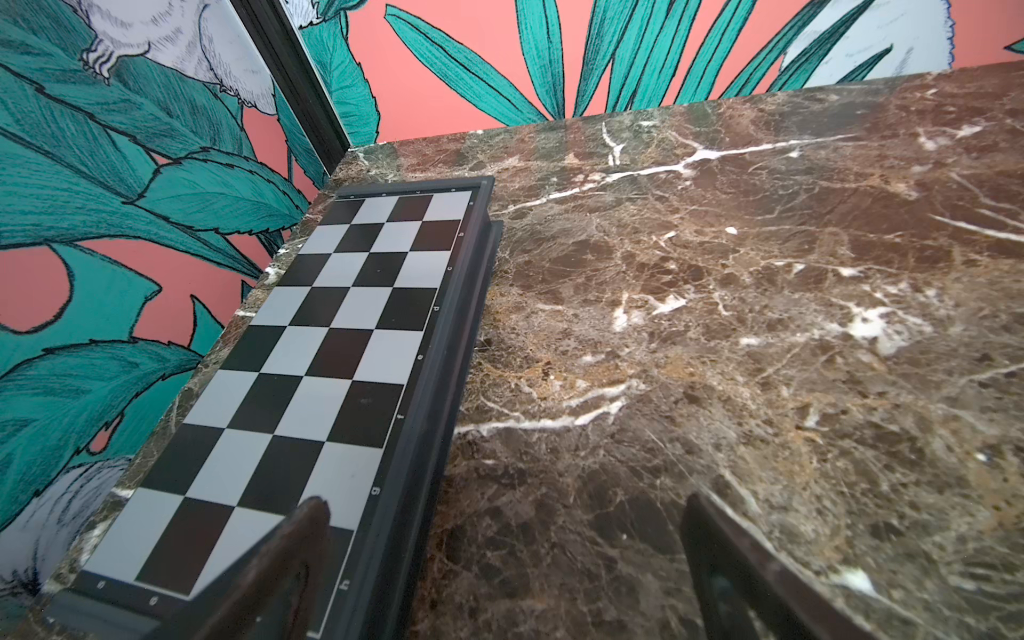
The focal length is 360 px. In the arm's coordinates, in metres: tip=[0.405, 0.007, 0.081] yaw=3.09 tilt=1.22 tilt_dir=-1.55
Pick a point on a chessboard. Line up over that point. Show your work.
Chessboard: pixel (304, 409)
Spot straight below the gripper: (530, 566)
Error right in the image: about -0.096 m
Error up in the image: about 0.054 m
Image right, in the arm's axes = (cos(yaw), sin(yaw)) = (cos(3.09), sin(3.09)) = (-0.999, 0.052)
Image up, in the arm's axes = (-sin(yaw), cos(yaw)) = (-0.052, -0.999)
Move = error right * image right + error up * image up = -0.096 * (-0.999, 0.052) + 0.054 * (-0.052, -0.999) = (0.093, -0.059) m
Goal = tip + move = (0.405, 0.007) + (0.093, -0.059) = (0.498, -0.052) m
Distance to move = sqrt(0.093^2 + (-0.059)^2) = 0.110 m
Lined up before the move (within 0.02 m)? 0.110 >= 0.02, so no
